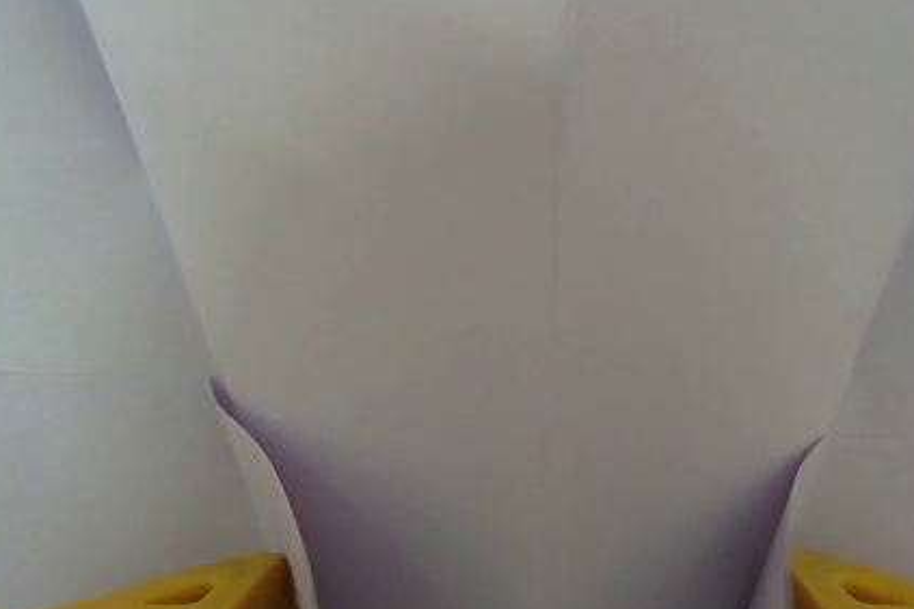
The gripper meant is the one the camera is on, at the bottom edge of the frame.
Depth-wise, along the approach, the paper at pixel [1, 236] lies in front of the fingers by 0.6 cm.
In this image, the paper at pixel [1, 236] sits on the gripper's left.
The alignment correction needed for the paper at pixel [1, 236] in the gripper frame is 5.1 cm to the left and 4.0 cm up.
